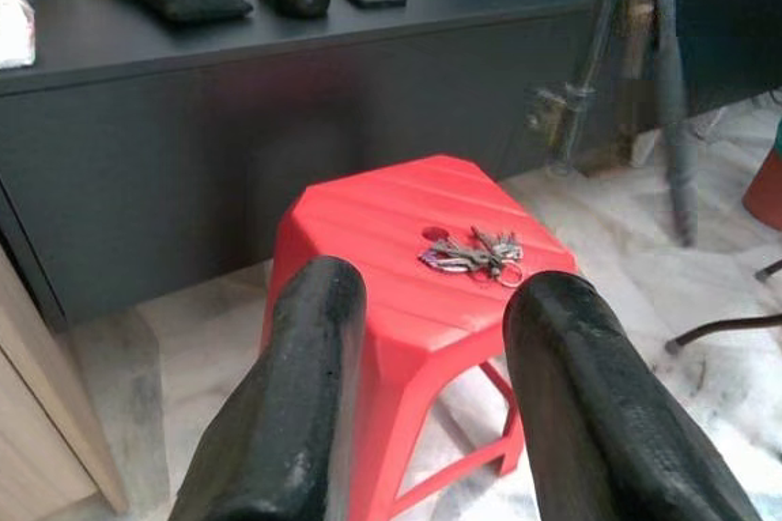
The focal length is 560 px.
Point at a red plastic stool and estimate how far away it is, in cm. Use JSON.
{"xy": [434, 324], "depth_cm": 52.7}
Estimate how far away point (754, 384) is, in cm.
111.3
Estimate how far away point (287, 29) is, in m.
0.652
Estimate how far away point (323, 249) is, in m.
0.579
